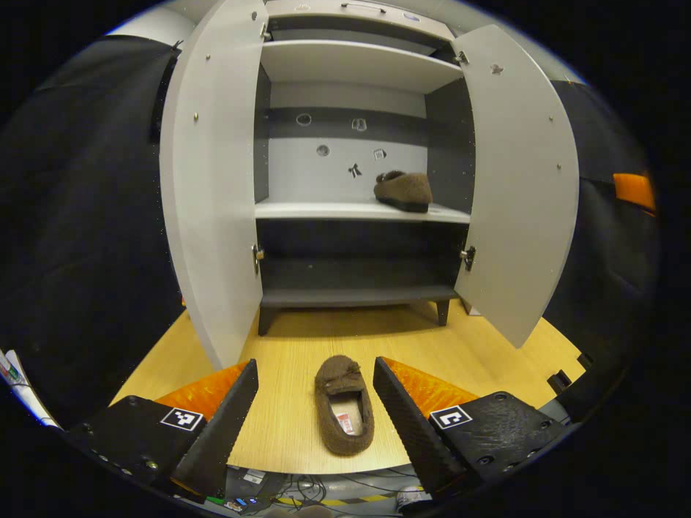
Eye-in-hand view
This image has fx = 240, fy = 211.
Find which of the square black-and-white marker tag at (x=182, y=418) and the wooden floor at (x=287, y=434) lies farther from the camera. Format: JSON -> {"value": "wooden floor"}
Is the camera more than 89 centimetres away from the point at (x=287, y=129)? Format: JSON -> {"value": false}
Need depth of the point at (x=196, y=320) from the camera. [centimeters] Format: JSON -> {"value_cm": 18.0}
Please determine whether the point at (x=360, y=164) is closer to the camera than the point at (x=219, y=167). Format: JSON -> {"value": false}
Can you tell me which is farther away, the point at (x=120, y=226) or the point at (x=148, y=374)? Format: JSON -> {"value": "point at (x=120, y=226)"}
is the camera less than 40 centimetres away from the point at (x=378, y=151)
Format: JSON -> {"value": false}
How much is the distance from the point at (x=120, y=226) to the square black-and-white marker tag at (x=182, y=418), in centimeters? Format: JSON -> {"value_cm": 88.9}
